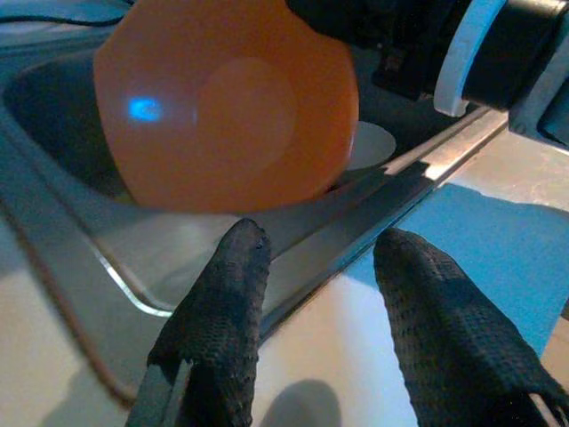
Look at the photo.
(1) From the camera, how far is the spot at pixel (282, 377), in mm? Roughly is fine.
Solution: 116mm
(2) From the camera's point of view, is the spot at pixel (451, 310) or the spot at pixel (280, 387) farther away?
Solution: the spot at pixel (280, 387)
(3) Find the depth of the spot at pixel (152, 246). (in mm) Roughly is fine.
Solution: 153mm
